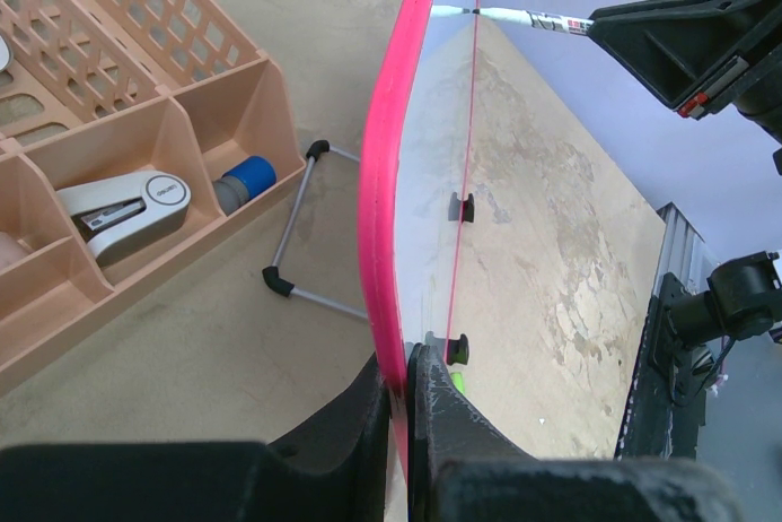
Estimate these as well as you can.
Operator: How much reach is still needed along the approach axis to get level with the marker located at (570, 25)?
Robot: About 27.0 centimeters.
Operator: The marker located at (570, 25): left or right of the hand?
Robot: Right.
